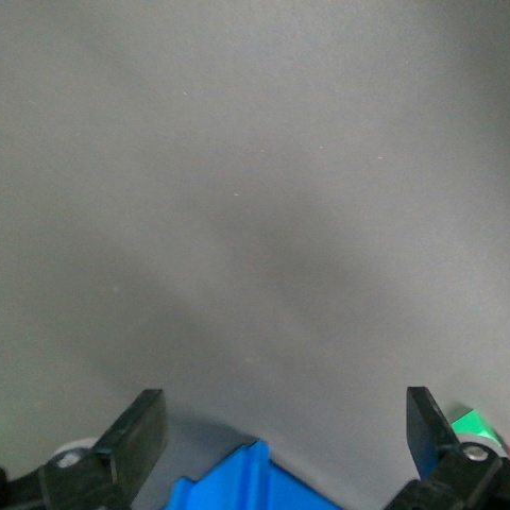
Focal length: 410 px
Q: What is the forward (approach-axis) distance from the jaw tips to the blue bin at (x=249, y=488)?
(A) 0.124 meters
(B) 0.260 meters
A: (B)
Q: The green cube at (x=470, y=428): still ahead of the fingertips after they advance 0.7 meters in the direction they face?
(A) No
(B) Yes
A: (A)
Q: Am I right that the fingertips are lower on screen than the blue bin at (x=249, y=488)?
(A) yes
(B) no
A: (B)
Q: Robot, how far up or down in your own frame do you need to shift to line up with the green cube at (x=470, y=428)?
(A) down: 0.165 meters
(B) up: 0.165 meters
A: (A)
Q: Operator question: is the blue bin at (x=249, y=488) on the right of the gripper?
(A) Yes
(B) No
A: (B)
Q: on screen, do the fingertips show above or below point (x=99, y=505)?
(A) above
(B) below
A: (A)
